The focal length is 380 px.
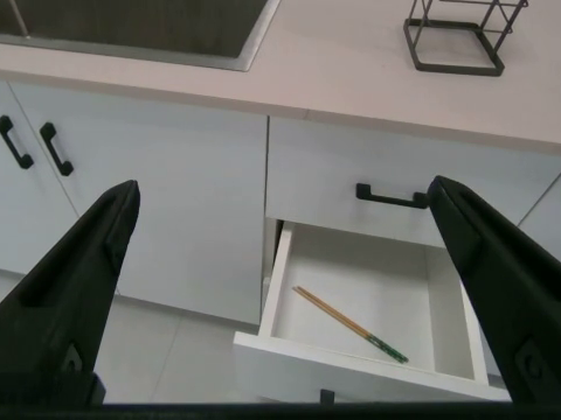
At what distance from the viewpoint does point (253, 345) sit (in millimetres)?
513

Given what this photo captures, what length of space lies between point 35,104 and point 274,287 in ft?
1.517

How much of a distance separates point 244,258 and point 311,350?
0.283m

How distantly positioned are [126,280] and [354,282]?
54.6 centimetres

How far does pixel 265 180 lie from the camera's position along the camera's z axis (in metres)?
0.595

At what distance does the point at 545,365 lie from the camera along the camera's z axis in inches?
3.18

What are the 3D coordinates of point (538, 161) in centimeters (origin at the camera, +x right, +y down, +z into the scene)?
(31.7, -6.0, 49.2)

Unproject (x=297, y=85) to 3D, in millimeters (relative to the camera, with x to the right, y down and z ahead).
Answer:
(21, -164, 510)

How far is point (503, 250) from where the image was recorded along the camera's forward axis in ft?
0.325

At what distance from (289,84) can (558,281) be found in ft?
1.514

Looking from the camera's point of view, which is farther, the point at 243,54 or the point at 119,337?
the point at 119,337

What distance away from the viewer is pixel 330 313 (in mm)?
737

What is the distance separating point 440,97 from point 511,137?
0.100m

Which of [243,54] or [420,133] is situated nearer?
[420,133]

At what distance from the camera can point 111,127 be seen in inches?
22.34

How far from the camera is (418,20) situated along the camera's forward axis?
65.6 centimetres

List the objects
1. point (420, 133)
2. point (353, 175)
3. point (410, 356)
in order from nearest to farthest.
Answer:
point (420, 133) → point (353, 175) → point (410, 356)

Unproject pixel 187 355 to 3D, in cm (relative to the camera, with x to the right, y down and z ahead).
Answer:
(-25.1, 39.0, 101.1)

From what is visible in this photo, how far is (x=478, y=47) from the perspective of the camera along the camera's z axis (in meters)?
0.605

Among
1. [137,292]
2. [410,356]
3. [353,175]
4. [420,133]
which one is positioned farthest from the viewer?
[137,292]

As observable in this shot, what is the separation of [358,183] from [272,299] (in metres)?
0.220

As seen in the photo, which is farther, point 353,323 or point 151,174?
point 353,323

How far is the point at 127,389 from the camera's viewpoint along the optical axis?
0.954 meters
